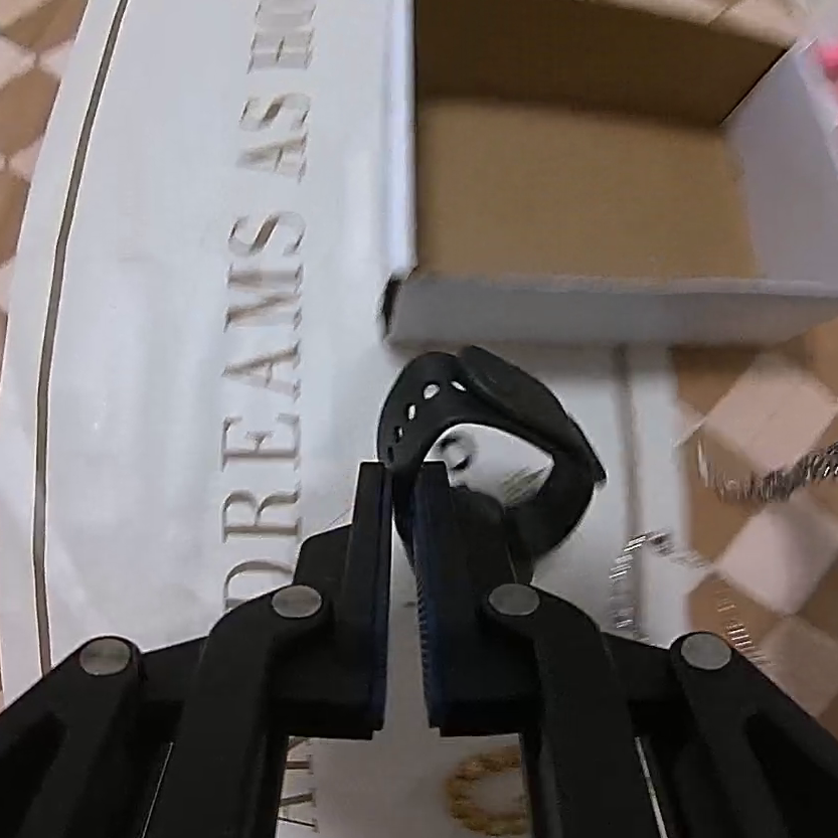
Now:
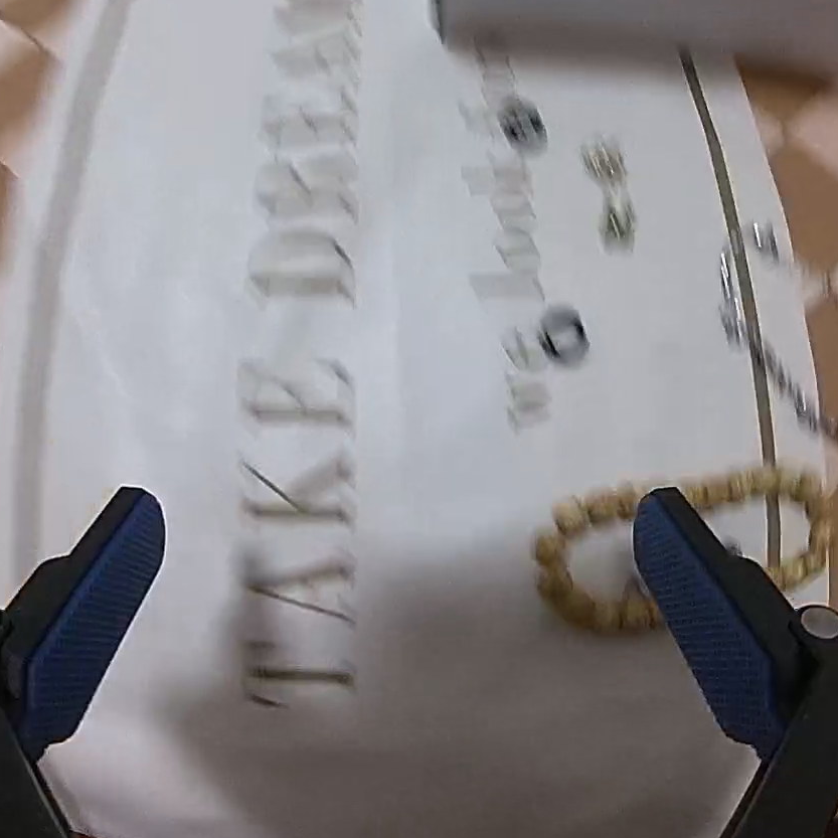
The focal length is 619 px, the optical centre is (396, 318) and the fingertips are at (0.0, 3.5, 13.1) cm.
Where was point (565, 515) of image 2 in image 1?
[469, 769]
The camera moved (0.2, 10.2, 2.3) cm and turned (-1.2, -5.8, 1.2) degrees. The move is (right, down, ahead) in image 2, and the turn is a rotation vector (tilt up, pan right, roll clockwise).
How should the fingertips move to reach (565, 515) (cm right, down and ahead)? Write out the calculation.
Same point in image 1: (469, 769)
Lens distortion: too large to triangulate
Estimated depth ≈ 15.2 cm
Right of the camera ≈ 4.4 cm
Down from the camera ≈ 5.2 cm
From the fingertips = (right, down, depth) - fingertips = (4.4, 5.2, 15.2) - (0.0, 3.5, 13.1) = (4.4, 1.7, 2.1) cm
Between the fingers? no
